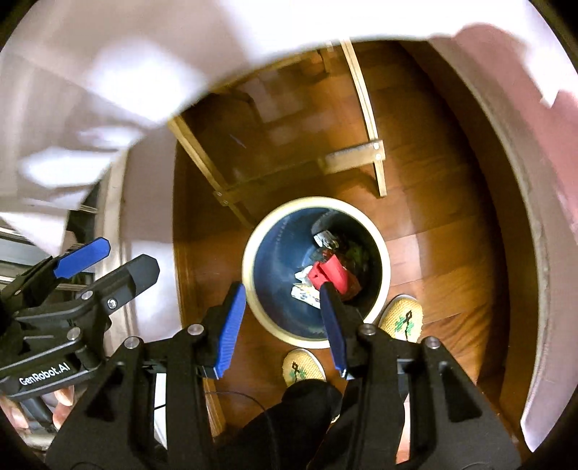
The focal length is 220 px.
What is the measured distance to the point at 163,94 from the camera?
97mm

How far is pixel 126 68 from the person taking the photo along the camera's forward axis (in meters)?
0.067

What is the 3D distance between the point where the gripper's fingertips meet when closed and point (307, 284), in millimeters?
391

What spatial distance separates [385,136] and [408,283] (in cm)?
41.1

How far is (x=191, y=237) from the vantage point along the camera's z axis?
2.532 feet

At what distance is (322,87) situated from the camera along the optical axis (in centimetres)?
69.4

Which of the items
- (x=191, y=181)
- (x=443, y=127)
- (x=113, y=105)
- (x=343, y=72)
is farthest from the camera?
(x=191, y=181)

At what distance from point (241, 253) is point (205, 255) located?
15.0 centimetres

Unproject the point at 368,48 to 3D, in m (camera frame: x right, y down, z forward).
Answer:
(0.341, -0.711, 0.635)

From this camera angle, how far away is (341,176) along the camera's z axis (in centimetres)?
59.5

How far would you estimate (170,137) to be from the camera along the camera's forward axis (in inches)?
30.31

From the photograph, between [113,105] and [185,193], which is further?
[185,193]

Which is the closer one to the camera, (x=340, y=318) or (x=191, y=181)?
(x=340, y=318)

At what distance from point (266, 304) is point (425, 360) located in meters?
0.345

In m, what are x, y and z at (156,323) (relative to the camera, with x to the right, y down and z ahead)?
(-0.384, 0.293, 0.547)

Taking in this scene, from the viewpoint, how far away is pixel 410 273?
486 mm

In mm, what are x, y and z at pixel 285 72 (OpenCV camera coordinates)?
(7, -638, 771)

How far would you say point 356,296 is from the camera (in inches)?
18.91

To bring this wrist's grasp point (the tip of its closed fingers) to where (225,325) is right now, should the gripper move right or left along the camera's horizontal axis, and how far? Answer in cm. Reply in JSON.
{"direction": "left", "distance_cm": 2.5}

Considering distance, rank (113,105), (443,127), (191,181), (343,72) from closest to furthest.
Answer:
(113,105), (443,127), (343,72), (191,181)

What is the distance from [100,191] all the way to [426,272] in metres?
0.941

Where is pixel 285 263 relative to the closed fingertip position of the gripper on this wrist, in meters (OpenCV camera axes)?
(0.004, 0.050, 0.378)

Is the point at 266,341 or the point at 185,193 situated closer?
the point at 266,341

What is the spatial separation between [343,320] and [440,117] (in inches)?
28.35

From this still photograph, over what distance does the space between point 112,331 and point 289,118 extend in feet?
2.906

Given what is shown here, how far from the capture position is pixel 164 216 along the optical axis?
68.8 centimetres

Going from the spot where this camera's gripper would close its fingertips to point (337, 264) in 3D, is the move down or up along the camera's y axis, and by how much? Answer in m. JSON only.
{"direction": "down", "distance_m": 0.049}
